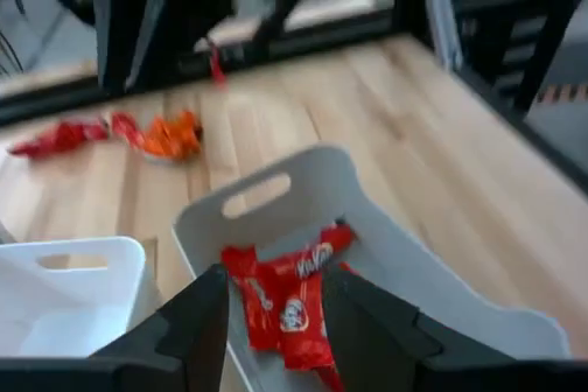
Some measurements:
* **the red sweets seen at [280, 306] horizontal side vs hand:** Right
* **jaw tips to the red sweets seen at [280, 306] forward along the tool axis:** 13 centimeters
